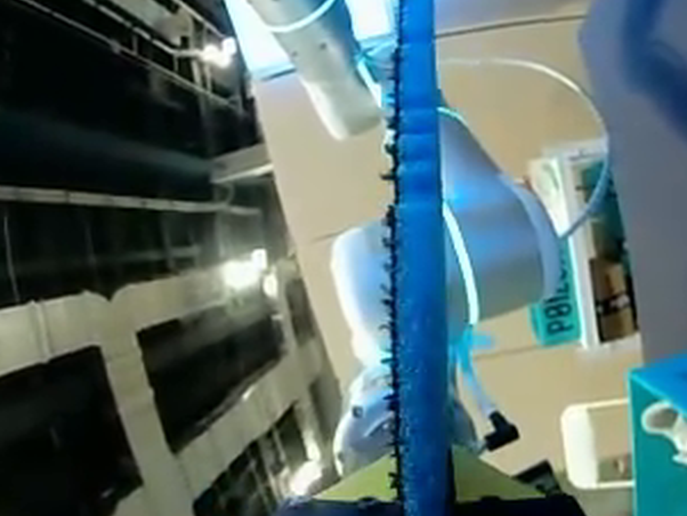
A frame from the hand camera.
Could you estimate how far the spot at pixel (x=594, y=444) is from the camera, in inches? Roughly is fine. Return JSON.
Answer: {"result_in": 75}
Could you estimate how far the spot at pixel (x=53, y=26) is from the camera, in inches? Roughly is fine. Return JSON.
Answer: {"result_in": 161}
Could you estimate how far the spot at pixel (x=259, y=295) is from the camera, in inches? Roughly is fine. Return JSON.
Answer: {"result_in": 289}
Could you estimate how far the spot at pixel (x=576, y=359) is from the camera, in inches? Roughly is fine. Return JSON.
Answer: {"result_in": 90}
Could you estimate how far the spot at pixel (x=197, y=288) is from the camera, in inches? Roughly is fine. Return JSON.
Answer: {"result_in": 240}
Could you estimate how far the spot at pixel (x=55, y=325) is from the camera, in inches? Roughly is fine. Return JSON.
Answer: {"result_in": 160}
